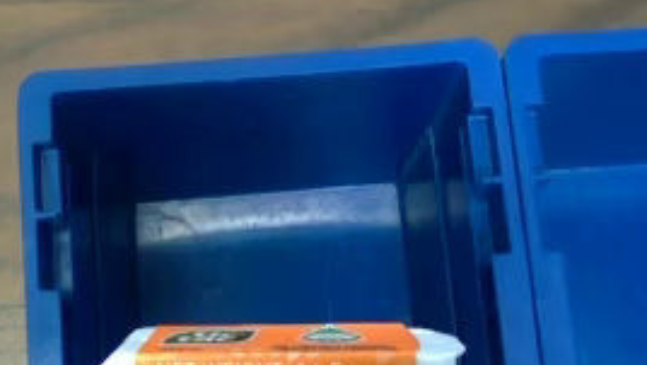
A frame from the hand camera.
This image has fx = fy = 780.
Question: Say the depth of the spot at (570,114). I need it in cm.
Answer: I'd say 20.0 centimeters.

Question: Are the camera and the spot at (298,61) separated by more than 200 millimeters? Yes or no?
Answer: no

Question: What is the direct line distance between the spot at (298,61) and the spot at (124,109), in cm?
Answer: Around 3.9 centimeters, point to point.

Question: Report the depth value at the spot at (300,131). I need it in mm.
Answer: 192 millimeters or so.

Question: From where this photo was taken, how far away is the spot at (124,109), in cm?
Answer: It's 16.9 centimeters away.

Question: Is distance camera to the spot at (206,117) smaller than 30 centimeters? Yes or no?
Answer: yes

